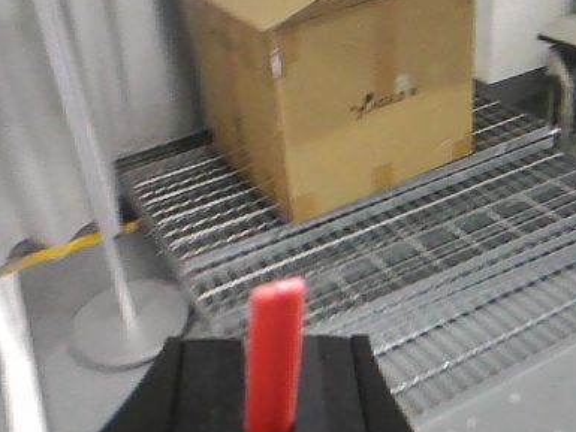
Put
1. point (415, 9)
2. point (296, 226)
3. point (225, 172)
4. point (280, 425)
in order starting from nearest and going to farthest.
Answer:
point (280, 425) < point (415, 9) < point (296, 226) < point (225, 172)

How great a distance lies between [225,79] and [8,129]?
21.61 inches

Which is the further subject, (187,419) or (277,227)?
(277,227)

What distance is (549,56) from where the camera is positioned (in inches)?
76.88

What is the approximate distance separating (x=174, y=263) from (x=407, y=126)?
59.2cm

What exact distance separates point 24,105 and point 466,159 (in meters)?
1.055

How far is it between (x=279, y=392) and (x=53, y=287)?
1.848 m

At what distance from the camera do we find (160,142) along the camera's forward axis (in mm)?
2102

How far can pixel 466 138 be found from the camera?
1.707m

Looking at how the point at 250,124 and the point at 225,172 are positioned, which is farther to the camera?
the point at 225,172

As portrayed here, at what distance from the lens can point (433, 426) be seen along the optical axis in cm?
137.5

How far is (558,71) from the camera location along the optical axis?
6.087ft

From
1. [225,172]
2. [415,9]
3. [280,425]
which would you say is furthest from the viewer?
[225,172]

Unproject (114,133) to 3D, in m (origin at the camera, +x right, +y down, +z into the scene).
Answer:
(-0.481, -0.229, 2.032)

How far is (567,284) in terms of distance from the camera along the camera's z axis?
5.360ft

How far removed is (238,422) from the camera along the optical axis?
95 millimetres

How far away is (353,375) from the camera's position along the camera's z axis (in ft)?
0.343

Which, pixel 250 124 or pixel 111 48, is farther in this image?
pixel 111 48

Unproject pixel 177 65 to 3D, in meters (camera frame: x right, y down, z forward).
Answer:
(-0.302, -0.413, 1.996)

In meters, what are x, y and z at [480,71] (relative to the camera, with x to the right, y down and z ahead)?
(0.590, -0.445, 2.272)

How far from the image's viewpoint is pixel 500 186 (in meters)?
1.735

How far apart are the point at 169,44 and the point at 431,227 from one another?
33.89 inches

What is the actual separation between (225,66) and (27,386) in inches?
31.38
